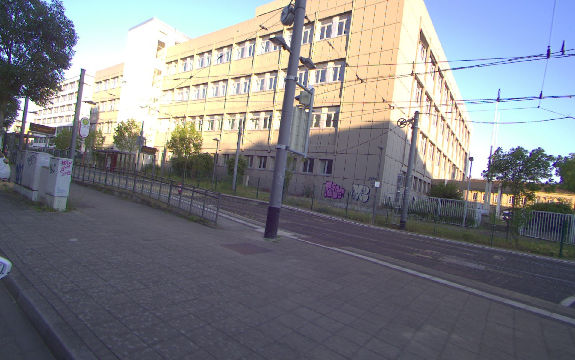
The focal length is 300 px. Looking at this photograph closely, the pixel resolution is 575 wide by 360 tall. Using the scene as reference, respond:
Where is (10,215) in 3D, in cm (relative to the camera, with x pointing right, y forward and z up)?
(-653, 692, -62)

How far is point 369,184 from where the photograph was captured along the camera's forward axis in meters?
26.9

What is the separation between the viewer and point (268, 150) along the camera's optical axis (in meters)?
34.5

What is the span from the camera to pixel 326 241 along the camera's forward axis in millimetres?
8814

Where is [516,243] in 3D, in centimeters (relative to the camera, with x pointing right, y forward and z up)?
(1163, 1510, -273)

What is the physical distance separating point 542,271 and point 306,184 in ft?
75.8

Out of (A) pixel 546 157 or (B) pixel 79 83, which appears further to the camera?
(B) pixel 79 83

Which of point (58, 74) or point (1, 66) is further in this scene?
point (58, 74)

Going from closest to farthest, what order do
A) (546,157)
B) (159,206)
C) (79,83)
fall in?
(159,206) < (546,157) < (79,83)

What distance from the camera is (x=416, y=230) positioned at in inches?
674

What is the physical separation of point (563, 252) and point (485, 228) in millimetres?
10521

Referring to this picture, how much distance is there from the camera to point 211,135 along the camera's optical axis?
4137 cm

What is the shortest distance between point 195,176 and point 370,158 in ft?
70.7

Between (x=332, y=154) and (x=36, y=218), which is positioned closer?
(x=36, y=218)

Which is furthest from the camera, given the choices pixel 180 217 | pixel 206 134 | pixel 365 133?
pixel 206 134

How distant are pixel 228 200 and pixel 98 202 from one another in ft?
36.3

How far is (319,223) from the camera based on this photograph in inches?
572

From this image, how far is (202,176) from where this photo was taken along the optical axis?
36.5m

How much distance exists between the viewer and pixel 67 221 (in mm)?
7164

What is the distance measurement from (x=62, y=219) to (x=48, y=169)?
2172mm

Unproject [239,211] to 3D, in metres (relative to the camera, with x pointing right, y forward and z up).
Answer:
(-2.53, 15.25, -1.16)

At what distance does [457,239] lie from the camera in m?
15.6

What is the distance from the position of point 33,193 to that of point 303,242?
318 inches
